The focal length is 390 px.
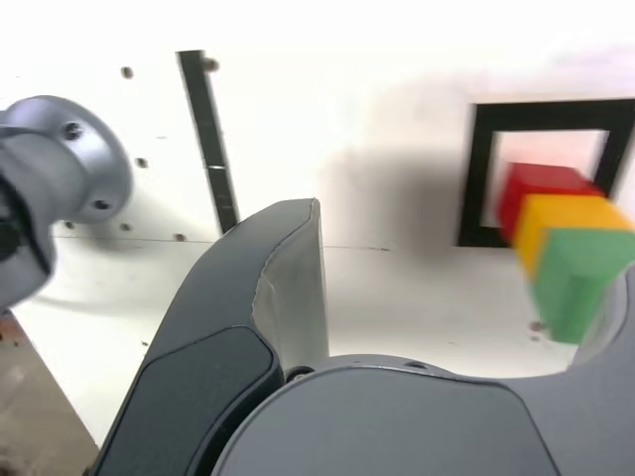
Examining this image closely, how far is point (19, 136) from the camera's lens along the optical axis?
0.271 meters

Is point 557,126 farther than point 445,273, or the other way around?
point 445,273

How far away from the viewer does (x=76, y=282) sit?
0.392 metres

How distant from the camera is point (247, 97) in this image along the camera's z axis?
262 millimetres

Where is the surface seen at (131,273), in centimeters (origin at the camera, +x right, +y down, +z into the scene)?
(-17.6, 3.3, 37.2)

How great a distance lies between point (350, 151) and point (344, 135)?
0.012 m

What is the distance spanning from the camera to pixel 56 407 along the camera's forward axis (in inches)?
82.73

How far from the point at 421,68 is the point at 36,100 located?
271 millimetres

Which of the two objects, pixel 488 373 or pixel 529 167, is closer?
pixel 529 167

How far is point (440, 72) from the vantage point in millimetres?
234

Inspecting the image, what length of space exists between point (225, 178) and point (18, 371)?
93.09 inches

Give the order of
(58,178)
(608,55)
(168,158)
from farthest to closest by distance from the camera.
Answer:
(168,158) → (58,178) → (608,55)

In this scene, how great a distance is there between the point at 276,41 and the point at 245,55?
0.074 ft

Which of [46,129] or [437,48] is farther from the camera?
[46,129]

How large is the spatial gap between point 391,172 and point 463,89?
0.069 m

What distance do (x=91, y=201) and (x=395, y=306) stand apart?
0.869ft

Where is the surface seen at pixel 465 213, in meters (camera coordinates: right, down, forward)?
(0.110, -0.018, 0.280)

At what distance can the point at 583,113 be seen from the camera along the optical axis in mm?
232

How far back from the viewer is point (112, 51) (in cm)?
26.1

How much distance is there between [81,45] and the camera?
0.262 m

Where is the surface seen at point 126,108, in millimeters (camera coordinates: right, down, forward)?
(-138, -95, 282)

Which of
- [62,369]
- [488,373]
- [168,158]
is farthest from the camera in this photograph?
[62,369]

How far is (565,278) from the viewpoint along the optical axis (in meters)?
0.172
